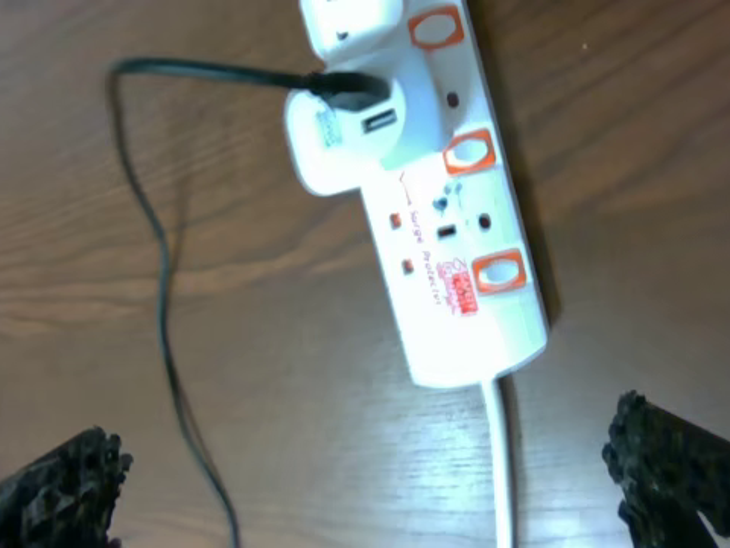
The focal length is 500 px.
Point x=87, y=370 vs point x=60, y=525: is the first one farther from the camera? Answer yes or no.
yes
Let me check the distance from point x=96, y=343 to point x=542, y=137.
roughly 34.6 centimetres
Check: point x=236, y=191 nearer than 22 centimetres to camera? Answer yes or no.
no
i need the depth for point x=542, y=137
roughly 22.6 centimetres
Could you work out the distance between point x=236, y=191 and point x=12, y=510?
roughly 24.7 centimetres
